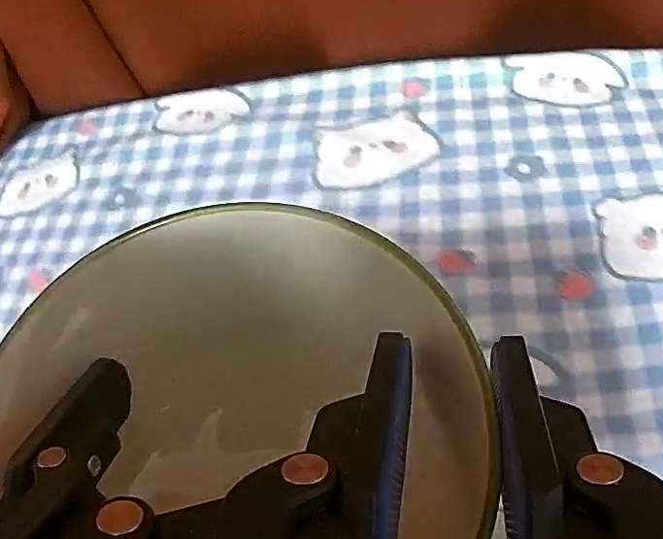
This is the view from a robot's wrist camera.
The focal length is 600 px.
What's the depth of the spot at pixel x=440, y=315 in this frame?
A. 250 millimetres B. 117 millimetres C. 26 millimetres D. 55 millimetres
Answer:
B. 117 millimetres
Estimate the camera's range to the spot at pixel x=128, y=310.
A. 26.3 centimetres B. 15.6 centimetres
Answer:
B. 15.6 centimetres
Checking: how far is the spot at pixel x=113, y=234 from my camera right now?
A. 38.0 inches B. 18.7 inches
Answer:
B. 18.7 inches
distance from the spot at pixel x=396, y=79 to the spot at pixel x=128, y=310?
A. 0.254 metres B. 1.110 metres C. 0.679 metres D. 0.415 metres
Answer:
D. 0.415 metres
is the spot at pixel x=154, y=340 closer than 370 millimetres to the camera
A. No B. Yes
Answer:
B. Yes
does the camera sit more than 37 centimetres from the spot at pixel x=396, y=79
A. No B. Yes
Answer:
B. Yes
